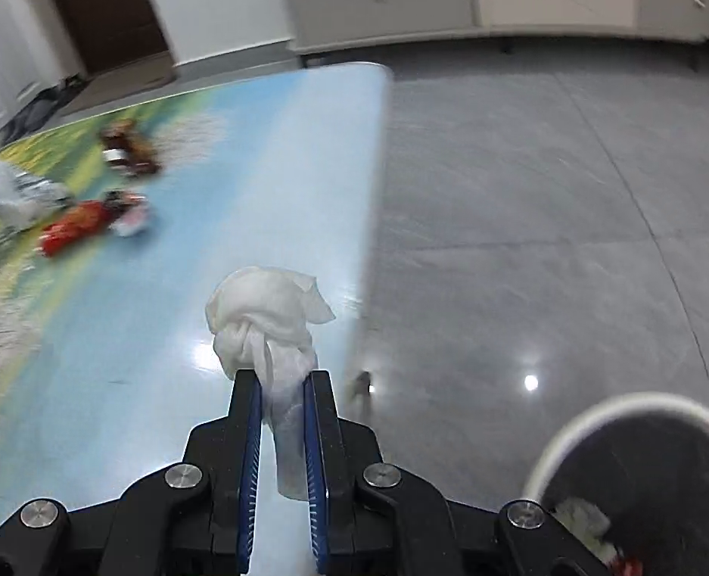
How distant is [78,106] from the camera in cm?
202.5

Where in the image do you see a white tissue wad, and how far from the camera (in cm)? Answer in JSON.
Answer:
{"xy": [264, 317], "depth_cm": 11.8}

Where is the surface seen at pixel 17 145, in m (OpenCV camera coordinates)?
(-0.472, -0.201, 0.513)

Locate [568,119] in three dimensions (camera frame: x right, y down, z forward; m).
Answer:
(0.606, -0.447, 1.135)

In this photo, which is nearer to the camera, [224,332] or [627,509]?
[224,332]

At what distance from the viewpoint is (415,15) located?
131.9 cm

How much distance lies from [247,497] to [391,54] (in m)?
1.764

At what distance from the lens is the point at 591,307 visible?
0.737 meters

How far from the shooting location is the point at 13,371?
22.8cm

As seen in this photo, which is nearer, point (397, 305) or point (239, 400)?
point (239, 400)

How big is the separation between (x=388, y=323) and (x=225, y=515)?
72.7 centimetres

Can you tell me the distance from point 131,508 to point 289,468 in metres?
0.055

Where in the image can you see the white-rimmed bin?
[650, 515]

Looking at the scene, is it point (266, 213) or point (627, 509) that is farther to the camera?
point (627, 509)

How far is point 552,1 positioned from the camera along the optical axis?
1218 mm

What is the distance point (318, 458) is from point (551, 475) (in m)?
0.323

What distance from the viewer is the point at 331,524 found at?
7.0 centimetres

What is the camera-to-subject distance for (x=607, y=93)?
121.0 centimetres

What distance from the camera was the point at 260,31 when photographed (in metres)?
1.670
